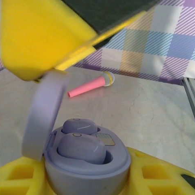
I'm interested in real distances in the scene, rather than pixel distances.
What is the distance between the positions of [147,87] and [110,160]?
560mm

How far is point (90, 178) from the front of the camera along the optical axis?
0.054m

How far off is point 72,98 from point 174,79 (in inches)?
17.96

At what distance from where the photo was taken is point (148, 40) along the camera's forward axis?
2.106 feet

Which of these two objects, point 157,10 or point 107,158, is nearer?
point 107,158

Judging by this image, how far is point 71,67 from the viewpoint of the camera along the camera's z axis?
690 mm

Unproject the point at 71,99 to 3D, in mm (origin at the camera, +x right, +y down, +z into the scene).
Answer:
(-83, 6, 500)

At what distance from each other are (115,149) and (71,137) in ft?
0.070

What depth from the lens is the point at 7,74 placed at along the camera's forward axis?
59.5cm

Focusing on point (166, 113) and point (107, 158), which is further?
point (166, 113)

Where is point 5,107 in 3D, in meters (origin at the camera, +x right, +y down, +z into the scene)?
(-0.267, 0.030, 0.441)

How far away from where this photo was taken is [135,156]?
0.245 feet

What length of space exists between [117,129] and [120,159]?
1.157 ft

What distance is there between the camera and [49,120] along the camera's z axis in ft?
0.169

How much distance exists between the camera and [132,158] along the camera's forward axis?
0.072 m

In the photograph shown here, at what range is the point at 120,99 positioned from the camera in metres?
0.520

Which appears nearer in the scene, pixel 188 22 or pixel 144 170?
pixel 144 170
